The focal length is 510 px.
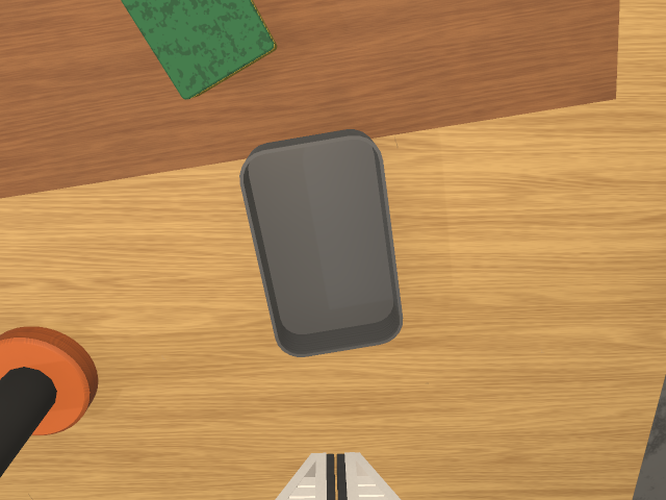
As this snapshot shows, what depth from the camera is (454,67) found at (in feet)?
1.147

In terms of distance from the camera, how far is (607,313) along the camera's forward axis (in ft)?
1.383

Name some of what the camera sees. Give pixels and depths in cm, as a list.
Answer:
- tray [324,242]: 38.5 cm

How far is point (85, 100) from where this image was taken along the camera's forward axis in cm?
34.6

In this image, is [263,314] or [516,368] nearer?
[263,314]

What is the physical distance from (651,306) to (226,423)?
0.367 m

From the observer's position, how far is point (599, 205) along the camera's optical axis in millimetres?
389

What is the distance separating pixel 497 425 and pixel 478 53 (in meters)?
0.311

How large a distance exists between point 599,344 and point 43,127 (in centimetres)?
45.8

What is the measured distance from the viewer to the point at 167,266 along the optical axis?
39.0cm

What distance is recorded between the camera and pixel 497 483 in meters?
0.479

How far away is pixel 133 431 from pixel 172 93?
284 millimetres

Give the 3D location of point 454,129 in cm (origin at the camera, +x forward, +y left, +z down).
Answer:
(36.5, -8.6, -8.5)

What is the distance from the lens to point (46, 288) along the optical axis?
15.41 inches

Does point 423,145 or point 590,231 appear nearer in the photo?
point 423,145

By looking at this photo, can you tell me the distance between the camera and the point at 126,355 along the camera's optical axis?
415mm

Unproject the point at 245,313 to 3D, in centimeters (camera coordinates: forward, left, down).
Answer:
(40.6, 6.9, 5.0)

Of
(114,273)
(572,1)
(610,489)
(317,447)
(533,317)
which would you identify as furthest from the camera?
(610,489)
